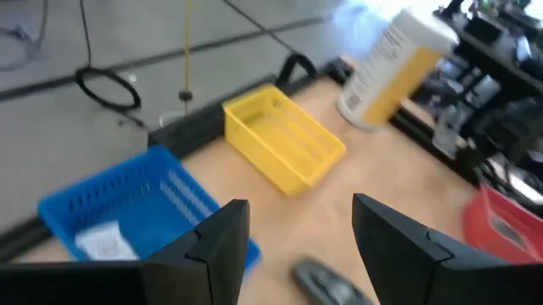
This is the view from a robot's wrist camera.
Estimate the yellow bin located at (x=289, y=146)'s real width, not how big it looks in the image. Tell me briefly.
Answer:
Something like 6.2 inches.
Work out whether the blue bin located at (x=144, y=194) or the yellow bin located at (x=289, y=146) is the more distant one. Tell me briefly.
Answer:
It's the yellow bin.
